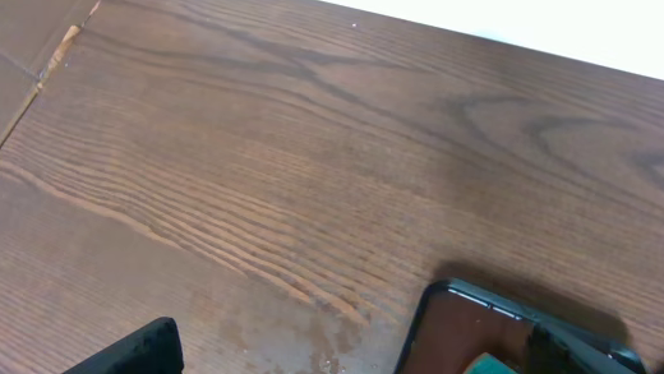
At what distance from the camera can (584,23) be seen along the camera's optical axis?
40.3cm

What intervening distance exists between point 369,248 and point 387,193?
62 mm

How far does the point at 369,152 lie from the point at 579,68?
9.90 inches

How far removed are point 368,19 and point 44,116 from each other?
0.44 metres

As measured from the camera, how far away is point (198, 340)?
0.42 metres

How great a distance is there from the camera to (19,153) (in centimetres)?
54.4

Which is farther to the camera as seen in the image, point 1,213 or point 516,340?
point 1,213

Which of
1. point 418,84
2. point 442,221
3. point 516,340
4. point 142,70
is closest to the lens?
point 516,340

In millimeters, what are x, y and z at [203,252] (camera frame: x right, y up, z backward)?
(-138, -71, -454)

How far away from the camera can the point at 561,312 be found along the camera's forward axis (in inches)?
14.56

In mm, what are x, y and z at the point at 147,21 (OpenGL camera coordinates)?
(-253, 228, -586)

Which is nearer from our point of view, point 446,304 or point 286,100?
point 446,304

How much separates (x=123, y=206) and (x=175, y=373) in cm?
44.6

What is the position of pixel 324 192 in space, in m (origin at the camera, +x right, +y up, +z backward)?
(-0.007, -0.006, -0.453)

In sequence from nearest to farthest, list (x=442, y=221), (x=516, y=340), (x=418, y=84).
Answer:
1. (x=516, y=340)
2. (x=442, y=221)
3. (x=418, y=84)

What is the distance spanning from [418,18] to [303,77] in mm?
156

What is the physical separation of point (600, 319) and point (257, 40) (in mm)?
494

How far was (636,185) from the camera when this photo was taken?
394mm

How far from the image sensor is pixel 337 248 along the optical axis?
0.43 m

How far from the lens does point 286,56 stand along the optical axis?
1.718 ft

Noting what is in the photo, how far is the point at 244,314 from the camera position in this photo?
42.3cm

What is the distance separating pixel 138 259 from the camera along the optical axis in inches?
18.30

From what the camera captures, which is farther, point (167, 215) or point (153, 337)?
point (167, 215)
